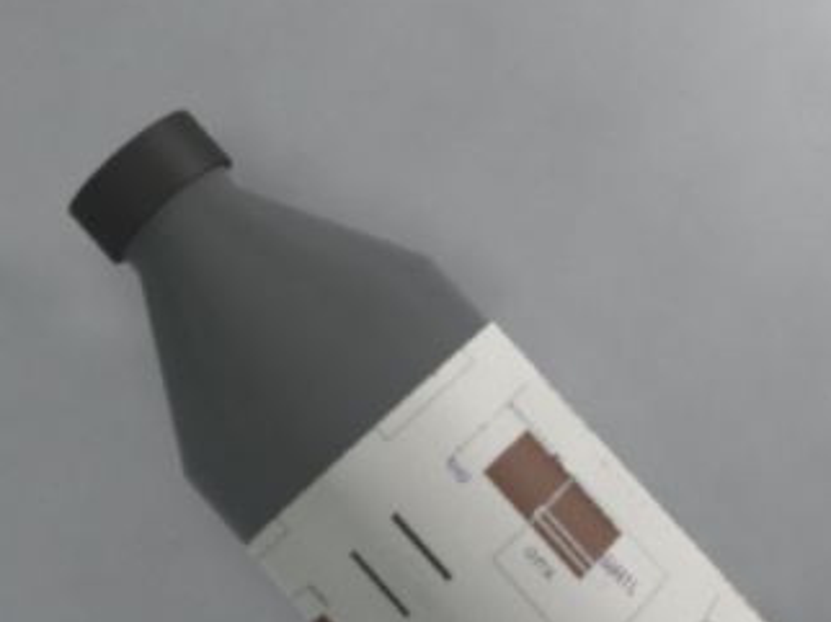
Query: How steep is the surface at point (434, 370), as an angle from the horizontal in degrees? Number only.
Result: 32
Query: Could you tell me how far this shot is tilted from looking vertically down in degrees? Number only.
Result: 3
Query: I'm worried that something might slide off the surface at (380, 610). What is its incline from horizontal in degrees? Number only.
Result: 36
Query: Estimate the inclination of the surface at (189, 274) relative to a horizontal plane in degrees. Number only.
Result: 32
